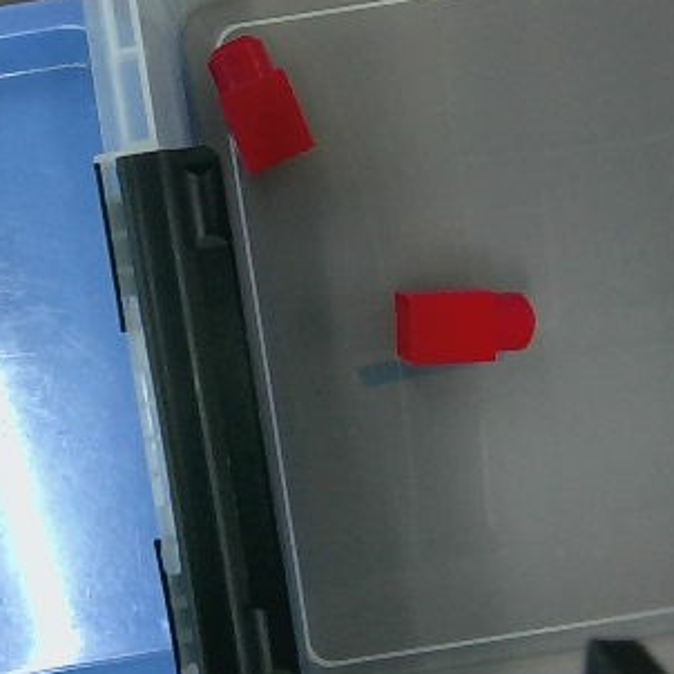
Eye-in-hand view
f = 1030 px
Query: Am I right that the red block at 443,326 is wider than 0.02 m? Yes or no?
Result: yes
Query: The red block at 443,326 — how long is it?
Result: 0.06 m
